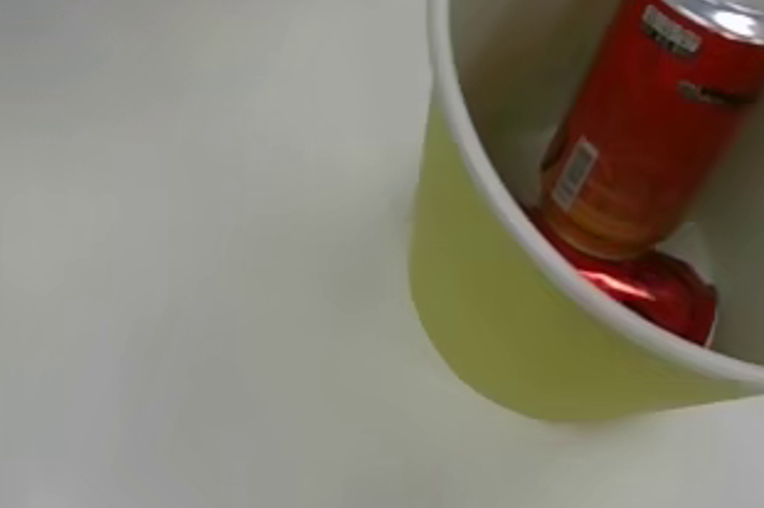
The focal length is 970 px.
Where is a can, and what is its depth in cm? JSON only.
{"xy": [686, 50], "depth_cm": 35.1}
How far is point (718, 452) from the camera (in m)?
0.493
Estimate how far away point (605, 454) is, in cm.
48.7
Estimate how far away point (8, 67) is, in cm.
52.0
